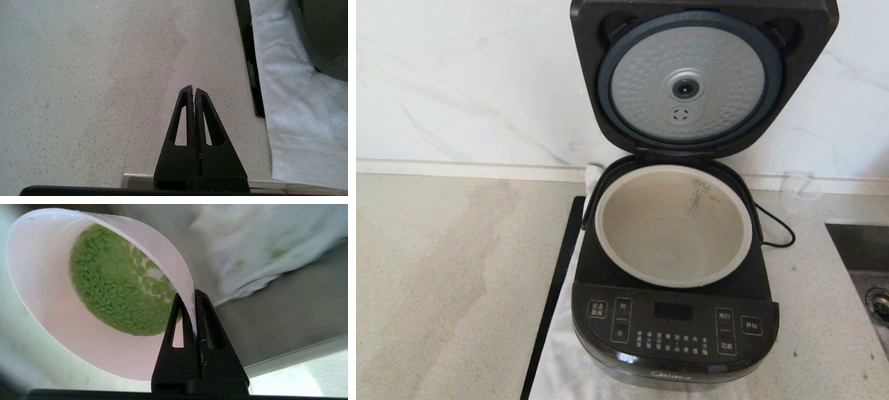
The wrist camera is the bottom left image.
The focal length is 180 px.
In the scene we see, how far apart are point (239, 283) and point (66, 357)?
38.4 cm

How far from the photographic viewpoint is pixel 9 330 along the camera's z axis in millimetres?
331

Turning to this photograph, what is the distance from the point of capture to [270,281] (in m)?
0.372

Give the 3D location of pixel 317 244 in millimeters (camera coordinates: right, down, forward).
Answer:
(268, -108, 324)

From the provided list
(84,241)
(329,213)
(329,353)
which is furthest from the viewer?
(329,213)

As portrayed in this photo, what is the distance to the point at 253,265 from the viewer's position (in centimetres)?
37.1

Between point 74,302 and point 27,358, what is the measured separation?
288 millimetres

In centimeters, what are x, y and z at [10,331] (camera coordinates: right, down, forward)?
(-31.2, 5.5, 33.2)

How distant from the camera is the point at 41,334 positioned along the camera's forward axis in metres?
0.323

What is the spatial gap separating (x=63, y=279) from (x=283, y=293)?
0.368 meters

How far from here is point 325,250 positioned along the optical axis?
1.066ft

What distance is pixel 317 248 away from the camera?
0.325 meters

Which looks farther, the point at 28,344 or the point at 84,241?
the point at 28,344

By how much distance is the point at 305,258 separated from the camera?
334 millimetres

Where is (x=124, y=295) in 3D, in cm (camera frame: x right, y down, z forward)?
(-4.9, -0.6, 17.5)

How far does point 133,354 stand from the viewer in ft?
0.612

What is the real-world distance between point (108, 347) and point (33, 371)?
0.305 m

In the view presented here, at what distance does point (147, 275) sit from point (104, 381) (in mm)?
280

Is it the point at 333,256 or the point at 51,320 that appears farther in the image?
the point at 333,256

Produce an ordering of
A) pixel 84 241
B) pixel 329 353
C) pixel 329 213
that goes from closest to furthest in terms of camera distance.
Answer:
pixel 84 241 → pixel 329 353 → pixel 329 213

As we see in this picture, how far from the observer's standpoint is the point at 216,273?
0.400 meters

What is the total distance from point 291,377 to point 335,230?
0.276m

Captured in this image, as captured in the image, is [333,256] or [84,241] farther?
[333,256]
